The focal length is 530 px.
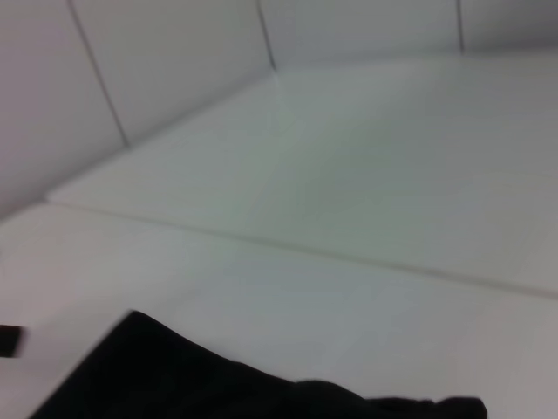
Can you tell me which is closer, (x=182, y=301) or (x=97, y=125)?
(x=182, y=301)

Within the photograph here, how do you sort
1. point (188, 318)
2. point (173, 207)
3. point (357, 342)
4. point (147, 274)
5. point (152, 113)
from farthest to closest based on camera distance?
point (152, 113) → point (173, 207) → point (147, 274) → point (188, 318) → point (357, 342)

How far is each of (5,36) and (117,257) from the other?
16.12 inches

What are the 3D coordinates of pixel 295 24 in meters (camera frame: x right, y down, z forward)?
(0.021, -0.367, 1.044)

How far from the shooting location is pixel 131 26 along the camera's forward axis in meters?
0.87

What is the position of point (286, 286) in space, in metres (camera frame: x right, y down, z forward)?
(0.002, 0.061, 0.421)

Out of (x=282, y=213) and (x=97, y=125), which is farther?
(x=97, y=125)

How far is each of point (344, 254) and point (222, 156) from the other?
0.34 meters

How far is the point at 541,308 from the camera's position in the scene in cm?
33.3

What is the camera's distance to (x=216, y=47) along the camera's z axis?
100.6 cm

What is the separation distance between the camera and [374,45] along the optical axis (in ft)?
3.19

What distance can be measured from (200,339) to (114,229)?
0.871ft

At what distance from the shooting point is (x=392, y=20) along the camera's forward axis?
0.93m

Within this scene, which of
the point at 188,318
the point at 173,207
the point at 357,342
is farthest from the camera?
the point at 173,207

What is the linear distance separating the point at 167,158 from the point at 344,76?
372 millimetres

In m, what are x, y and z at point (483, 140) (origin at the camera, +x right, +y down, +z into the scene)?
(0.215, -0.076, 0.575)

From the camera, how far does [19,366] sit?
412 mm

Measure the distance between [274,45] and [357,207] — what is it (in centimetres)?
68.6

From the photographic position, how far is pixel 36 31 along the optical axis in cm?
76.5

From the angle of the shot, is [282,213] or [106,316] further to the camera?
[282,213]

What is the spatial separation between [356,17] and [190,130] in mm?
366

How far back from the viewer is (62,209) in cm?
70.9

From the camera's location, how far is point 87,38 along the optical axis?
2.696ft
